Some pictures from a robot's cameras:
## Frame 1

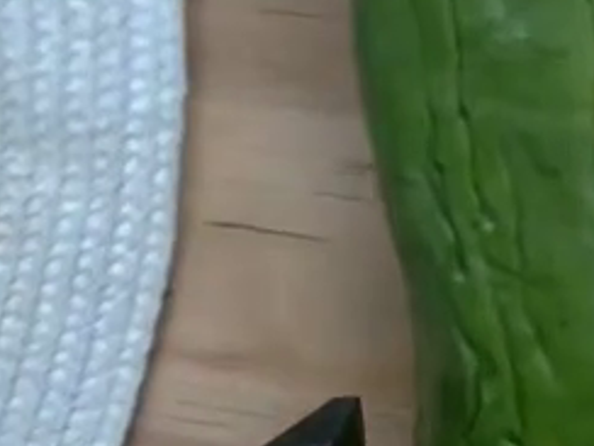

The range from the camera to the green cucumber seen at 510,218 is 92 mm.
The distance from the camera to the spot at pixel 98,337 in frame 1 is 150 mm.
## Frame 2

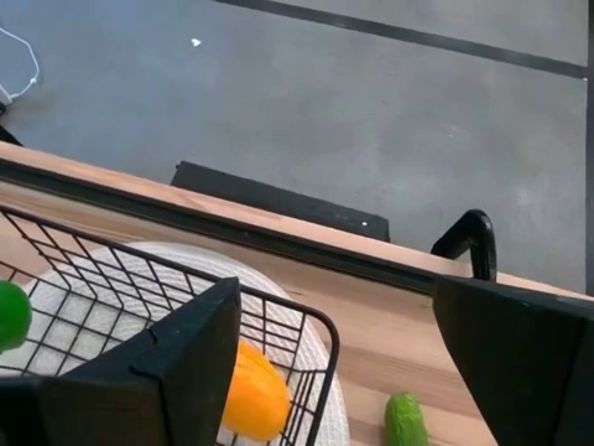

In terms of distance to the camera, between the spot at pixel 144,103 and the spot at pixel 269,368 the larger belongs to the spot at pixel 144,103.
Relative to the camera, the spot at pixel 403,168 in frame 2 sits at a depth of 1413 mm.
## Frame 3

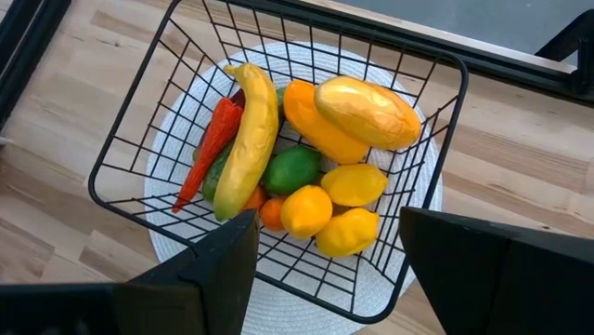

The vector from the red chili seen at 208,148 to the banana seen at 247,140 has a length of 54 mm.
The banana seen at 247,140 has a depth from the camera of 313 mm.
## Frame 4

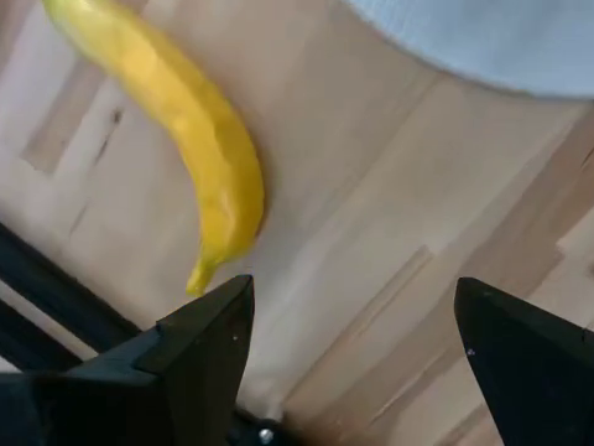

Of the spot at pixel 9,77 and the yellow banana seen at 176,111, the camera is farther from the spot at pixel 9,77.
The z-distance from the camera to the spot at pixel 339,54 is 220 mm.
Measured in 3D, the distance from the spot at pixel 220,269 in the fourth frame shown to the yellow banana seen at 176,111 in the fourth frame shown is 106 mm.
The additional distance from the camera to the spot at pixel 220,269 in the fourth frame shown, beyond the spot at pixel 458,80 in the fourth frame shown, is 60 mm.
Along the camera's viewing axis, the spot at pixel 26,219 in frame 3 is 414 mm out.
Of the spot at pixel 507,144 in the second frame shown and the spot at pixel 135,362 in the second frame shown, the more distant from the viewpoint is the spot at pixel 507,144 in the second frame shown.
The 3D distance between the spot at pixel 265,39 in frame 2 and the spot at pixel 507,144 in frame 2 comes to 1036 mm.
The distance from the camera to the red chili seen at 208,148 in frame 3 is 337 mm.
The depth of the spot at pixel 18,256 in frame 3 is 405 mm.
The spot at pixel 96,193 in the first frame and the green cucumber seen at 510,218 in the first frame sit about 82 mm from each other.
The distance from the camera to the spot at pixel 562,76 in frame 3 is 330 mm.
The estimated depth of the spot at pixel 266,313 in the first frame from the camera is 144 mm.
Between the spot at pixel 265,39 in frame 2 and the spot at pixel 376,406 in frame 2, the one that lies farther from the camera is the spot at pixel 265,39 in frame 2.
